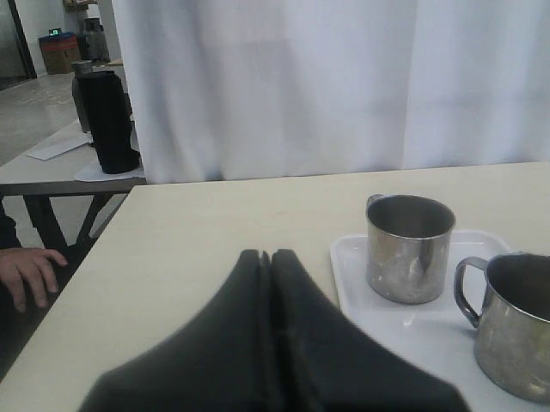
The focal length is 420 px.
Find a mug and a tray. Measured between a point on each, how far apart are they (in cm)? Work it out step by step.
Mug: at (512, 322), depth ≈ 30.6 cm
Tray: at (430, 334), depth ≈ 39.3 cm
Offset across the image ≈ 4.7 cm
Depth offset = 39.3 − 30.6 = 8.7 cm
Distance = √(offset across the image² + depth offset²) = √(4.7² + 8.7²) = 9.9 cm
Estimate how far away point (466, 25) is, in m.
0.61
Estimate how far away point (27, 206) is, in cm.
89.7
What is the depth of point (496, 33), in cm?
61.6
